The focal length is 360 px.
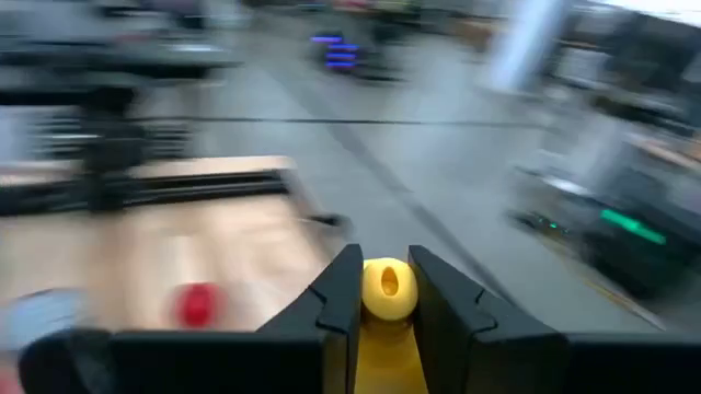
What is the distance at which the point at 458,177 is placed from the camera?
3254mm

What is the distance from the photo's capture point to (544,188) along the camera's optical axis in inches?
132.67

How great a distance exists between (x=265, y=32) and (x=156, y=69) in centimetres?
582.9

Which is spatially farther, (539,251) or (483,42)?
(483,42)

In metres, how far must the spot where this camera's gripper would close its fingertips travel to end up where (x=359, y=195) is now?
2.533

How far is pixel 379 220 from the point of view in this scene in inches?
95.55

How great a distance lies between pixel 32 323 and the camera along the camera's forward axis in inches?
17.14

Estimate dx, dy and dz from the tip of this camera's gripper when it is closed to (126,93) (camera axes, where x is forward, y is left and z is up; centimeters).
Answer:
(39.4, 33.0, 16.7)

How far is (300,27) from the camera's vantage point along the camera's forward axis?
6095mm

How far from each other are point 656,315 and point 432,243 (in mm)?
1444

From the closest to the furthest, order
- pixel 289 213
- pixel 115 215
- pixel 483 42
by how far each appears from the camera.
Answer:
pixel 115 215 < pixel 289 213 < pixel 483 42

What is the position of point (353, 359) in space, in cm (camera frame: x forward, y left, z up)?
(7.5, 0.0, -3.4)

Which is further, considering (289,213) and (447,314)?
(289,213)

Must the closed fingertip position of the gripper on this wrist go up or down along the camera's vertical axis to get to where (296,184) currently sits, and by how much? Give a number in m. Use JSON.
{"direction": "up", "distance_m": 0.052}

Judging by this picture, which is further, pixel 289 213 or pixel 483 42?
pixel 483 42

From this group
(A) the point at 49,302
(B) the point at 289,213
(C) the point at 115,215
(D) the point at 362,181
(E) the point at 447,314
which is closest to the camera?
(E) the point at 447,314

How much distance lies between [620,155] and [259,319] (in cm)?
311.7

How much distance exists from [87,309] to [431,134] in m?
3.828

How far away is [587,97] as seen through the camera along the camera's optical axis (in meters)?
2.899

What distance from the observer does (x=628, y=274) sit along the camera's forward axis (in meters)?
2.326

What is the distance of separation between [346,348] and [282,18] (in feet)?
22.451

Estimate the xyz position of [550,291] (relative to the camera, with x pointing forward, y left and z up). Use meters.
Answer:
(2.202, -1.233, -0.579)

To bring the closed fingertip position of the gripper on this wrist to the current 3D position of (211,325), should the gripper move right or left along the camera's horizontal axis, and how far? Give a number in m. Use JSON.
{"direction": "left", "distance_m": 0.216}

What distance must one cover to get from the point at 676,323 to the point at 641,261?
1.326 ft

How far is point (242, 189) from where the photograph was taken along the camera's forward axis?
0.802 m

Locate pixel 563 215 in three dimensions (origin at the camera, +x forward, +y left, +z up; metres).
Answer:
(3.058, -1.825, -0.144)

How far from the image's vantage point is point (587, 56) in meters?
2.849
